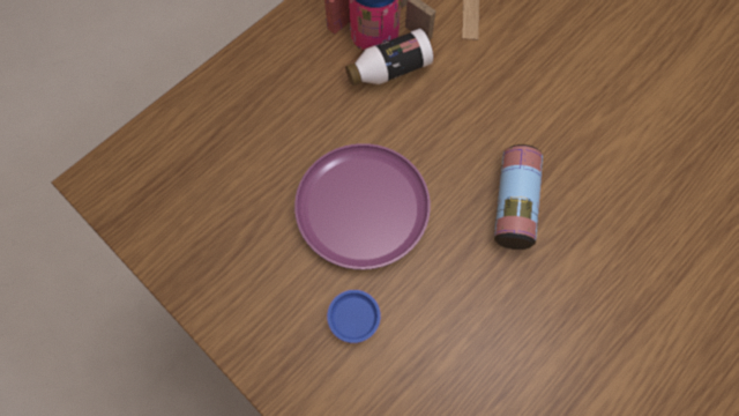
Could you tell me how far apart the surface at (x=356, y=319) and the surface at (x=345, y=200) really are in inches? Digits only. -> 6.5
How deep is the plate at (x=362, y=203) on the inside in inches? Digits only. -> 0.5
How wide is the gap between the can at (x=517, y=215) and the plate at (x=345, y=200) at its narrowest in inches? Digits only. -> 3.4
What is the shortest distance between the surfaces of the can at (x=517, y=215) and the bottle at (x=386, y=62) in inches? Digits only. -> 6.9
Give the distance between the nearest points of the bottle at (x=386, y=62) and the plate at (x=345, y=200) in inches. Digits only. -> 3.6
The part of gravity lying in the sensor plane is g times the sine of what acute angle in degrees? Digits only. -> 22
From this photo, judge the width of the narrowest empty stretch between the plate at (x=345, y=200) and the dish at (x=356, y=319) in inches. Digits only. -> 1.1
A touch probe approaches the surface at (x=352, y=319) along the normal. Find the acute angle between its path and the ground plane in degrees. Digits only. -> 90
